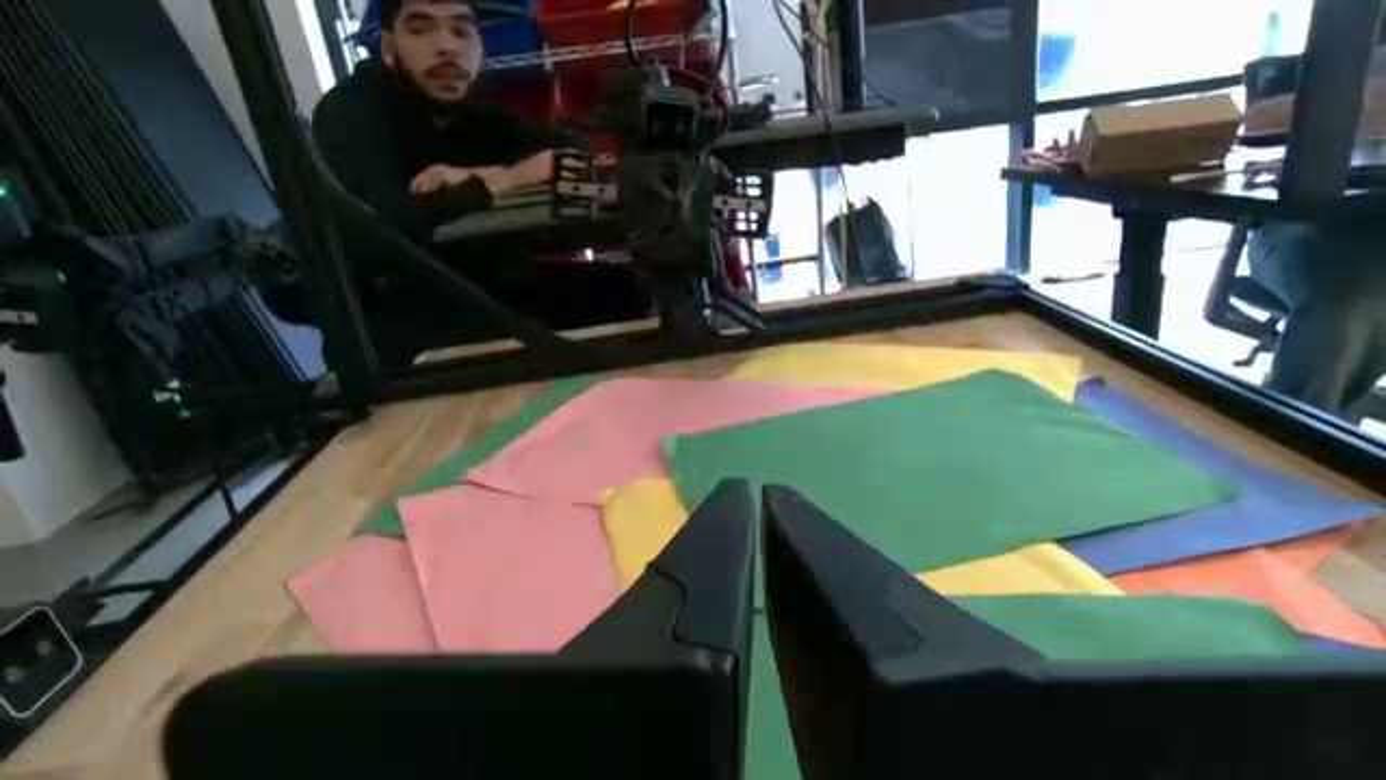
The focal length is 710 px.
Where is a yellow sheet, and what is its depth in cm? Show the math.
Location: (893, 367)
Edges: (753, 358), (1079, 377)
Apparent size = sqrt((1079 - 753)^2 + (377 - 358)^2) = 327 px
Physical size ≈ 29.9 cm
Depth = focal length * physical size / apparent size = 710 * 29.9 / 327 = 64.9 cm
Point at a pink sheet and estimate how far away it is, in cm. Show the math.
Location: (512, 553)
Edges: (422, 590), (604, 542)
Apparent size = sqrt((604 - 422)^2 + (590 - 542)^2) = 188 px
Physical size ≈ 11.0 cm
Depth = focal length * physical size / apparent size = 710 * 11.0 / 188 = 41.5 cm
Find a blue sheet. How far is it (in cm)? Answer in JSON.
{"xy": [1283, 510], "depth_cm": 37.9}
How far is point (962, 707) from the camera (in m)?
0.04
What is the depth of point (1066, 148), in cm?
132.0
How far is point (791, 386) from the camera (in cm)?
64.7
